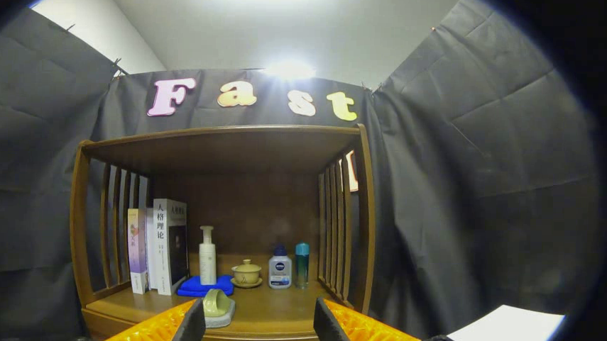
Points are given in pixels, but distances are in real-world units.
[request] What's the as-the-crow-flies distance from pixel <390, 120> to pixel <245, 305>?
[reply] 1.271m
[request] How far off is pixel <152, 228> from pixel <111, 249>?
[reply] 0.132m
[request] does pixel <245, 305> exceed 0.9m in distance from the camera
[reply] no
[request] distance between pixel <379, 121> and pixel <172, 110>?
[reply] 1.189m
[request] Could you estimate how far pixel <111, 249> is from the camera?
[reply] 0.384m
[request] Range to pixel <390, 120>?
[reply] 1.274m
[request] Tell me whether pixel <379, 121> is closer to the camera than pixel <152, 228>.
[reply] no
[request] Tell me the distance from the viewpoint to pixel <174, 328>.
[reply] 0.074m
